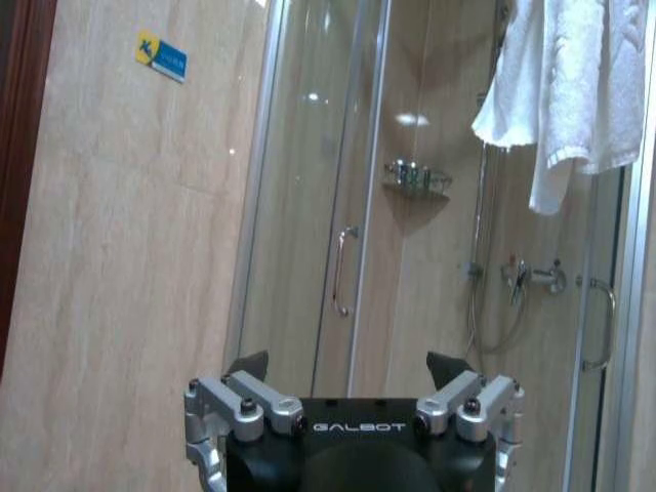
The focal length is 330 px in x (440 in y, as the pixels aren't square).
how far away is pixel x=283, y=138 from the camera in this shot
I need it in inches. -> 42.7in or so.
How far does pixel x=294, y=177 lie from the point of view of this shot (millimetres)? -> About 1123mm.
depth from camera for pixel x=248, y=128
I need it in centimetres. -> Roughly 104.7cm.
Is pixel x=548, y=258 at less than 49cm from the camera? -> Nope
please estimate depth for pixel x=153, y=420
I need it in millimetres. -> Somewhere near 903mm.
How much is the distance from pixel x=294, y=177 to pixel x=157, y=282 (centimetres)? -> approx 48.4cm
